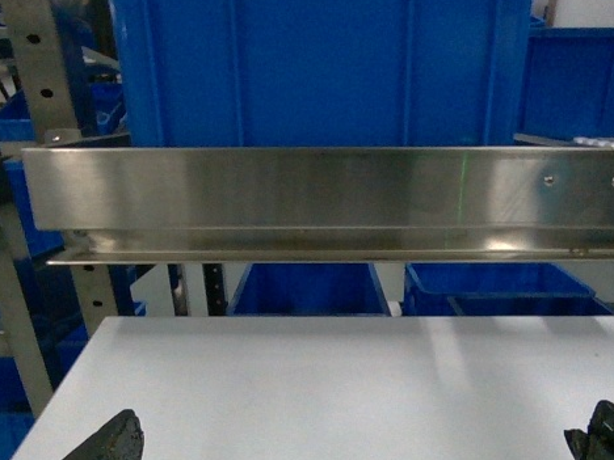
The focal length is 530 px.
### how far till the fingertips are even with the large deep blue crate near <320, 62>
38.6 centimeters

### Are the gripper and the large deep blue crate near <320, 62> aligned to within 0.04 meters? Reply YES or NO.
YES

